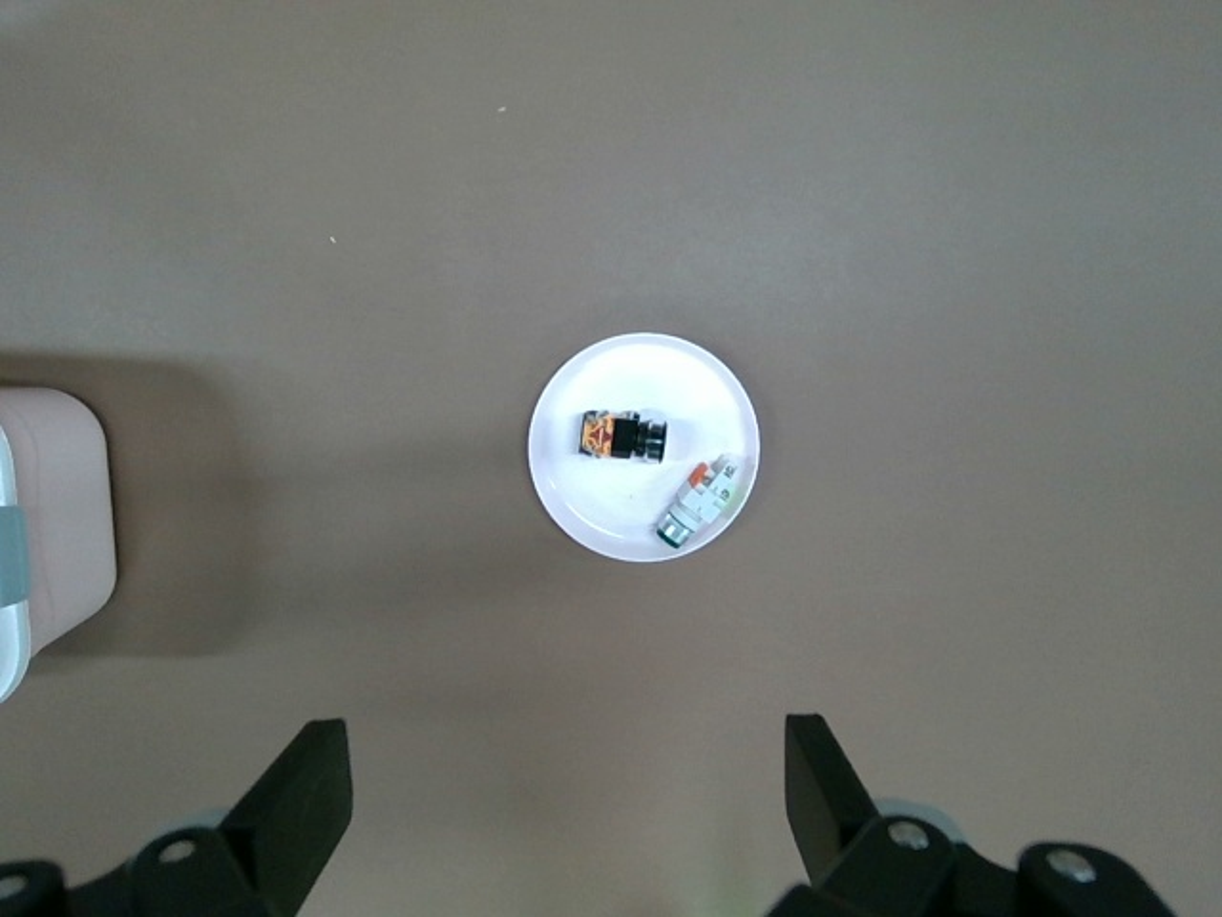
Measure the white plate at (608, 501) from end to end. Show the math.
Actual size ~ 18.5 cm
Endpoints: (529, 447), (758, 447)
Size in the image = 758 - 529 = 229 px
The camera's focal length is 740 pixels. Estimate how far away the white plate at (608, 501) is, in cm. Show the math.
Depth = focal length * actual size / size in the image = 740 * 18.5 / 229 = 59.8 cm
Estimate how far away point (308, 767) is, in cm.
13.0
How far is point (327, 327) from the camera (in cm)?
59.6
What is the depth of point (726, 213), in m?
0.578
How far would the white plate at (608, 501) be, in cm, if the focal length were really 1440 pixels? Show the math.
Depth = focal length * actual size / size in the image = 1440 * 18.5 / 229 = 116.3 cm
